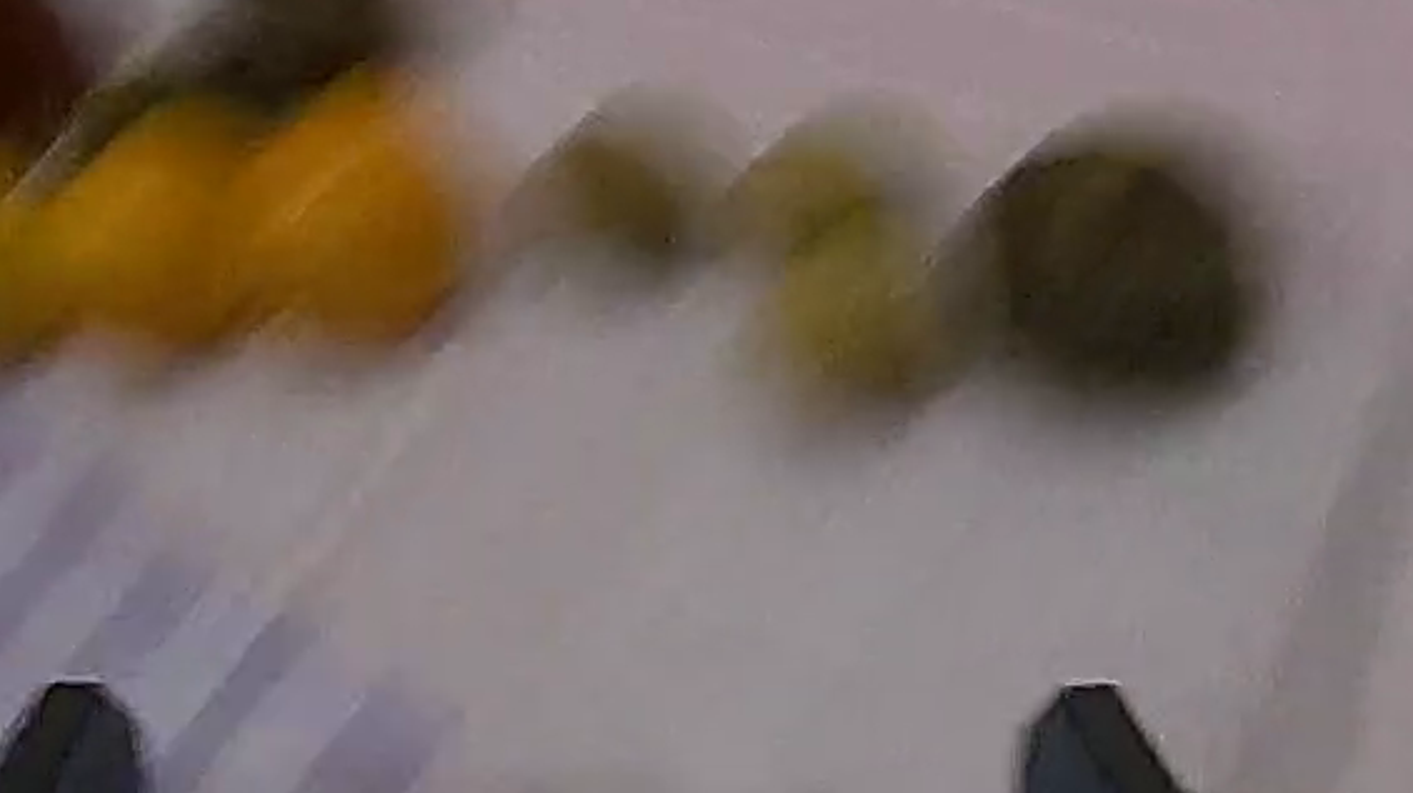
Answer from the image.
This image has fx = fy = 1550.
Prompt: How wide does the orange @ <356, 238> measure?
[A] 2 centimetres
[B] 3 centimetres
Response: [B]

Prompt: What distance separates the orange @ <356, 238> from the camera?
[A] 15 centimetres
[B] 23 centimetres
[C] 9 centimetres
[D] 6 centimetres
Response: [B]

